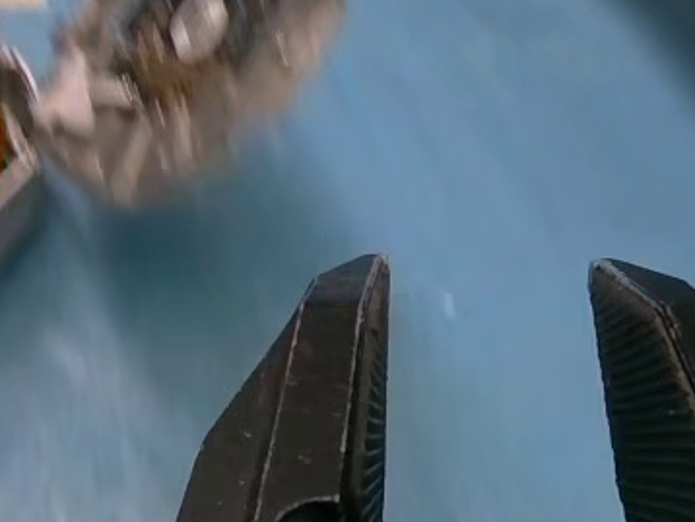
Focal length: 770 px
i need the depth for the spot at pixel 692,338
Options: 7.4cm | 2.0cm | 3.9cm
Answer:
7.4cm
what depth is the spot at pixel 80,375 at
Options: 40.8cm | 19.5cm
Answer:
19.5cm
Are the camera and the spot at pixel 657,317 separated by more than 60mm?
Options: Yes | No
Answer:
Yes
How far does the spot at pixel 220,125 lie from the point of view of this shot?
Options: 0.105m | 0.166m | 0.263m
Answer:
0.166m
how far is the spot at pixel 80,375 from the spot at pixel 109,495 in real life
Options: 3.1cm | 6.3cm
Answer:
3.1cm
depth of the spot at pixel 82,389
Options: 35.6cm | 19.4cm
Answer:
19.4cm
